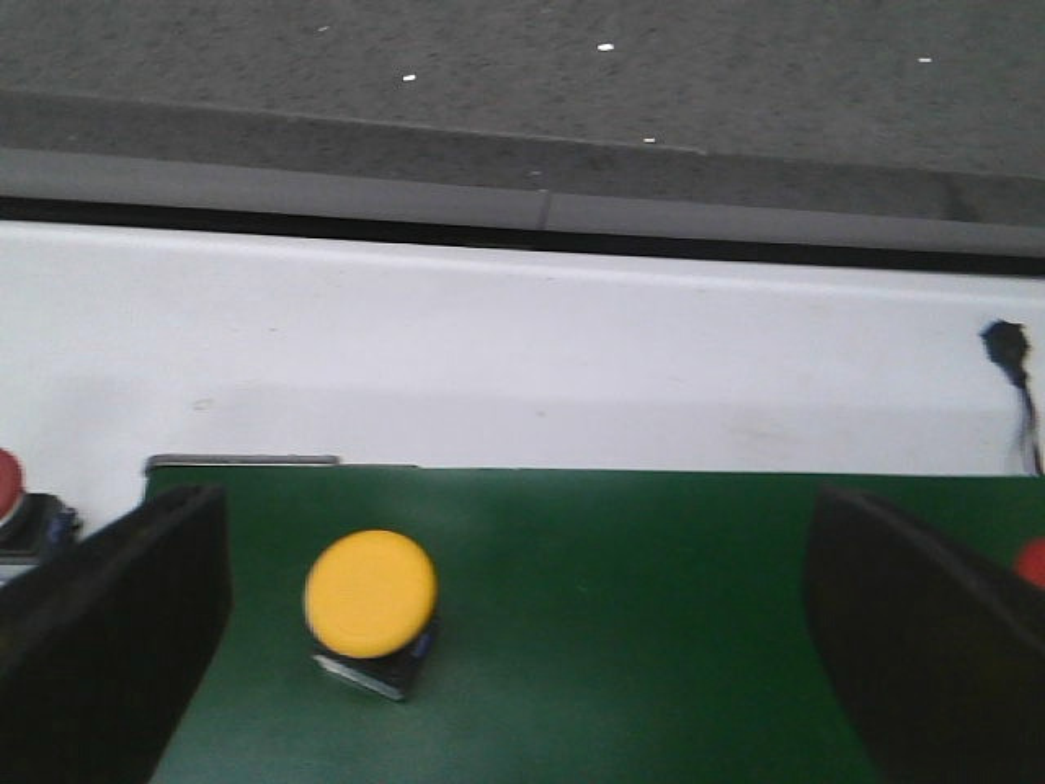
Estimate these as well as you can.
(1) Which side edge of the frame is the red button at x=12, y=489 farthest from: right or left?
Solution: Right.
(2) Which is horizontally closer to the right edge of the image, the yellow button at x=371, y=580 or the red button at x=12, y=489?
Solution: The yellow button.
